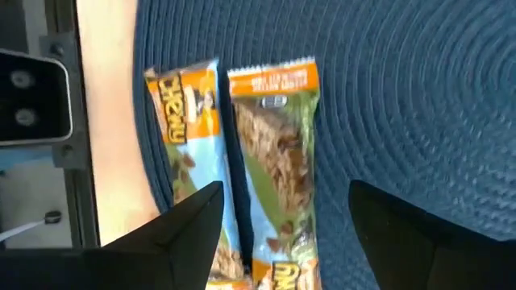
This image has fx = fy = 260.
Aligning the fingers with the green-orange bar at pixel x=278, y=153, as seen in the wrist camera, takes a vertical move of 0.4 inches up.
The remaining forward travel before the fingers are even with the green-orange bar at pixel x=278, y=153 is 0.5 inches.
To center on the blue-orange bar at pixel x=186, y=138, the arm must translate left.
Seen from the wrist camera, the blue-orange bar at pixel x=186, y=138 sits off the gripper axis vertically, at 0.6 inches up.
